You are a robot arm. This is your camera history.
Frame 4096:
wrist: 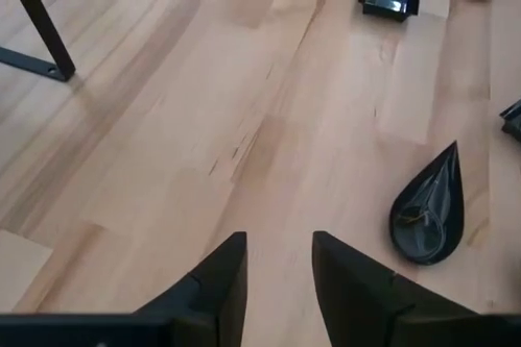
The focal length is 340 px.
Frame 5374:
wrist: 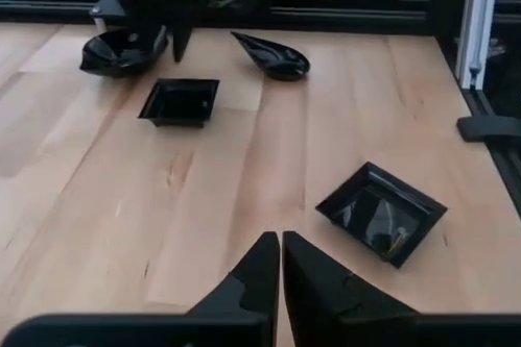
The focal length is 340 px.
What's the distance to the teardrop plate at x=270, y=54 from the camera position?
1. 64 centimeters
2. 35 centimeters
2
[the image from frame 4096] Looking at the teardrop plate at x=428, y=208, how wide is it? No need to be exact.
5 centimeters
